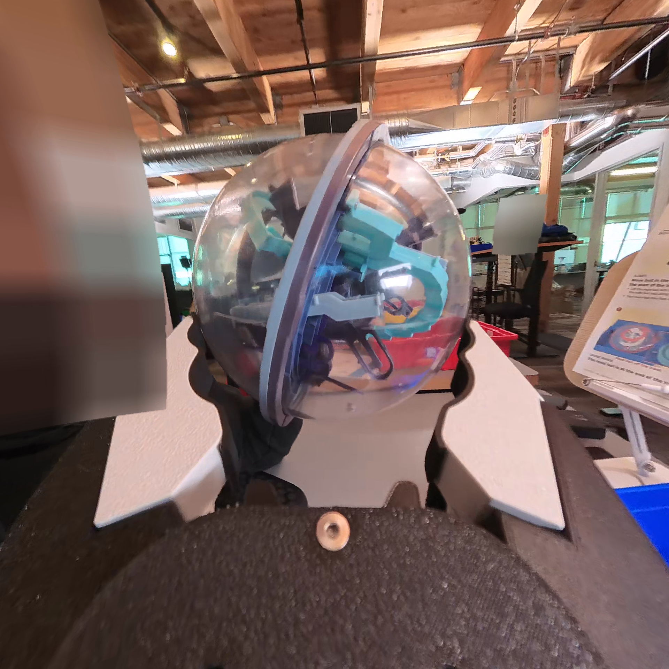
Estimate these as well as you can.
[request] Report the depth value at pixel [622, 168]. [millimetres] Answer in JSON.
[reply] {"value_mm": 4396}
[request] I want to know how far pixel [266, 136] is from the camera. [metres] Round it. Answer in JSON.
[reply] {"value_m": 3.33}
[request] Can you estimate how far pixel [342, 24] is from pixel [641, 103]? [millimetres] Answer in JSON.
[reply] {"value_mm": 3208}
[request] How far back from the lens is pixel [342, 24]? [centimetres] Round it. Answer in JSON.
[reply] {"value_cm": 274}
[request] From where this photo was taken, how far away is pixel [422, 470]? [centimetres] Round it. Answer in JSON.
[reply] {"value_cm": 51}
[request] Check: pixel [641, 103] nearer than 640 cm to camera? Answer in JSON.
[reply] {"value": true}
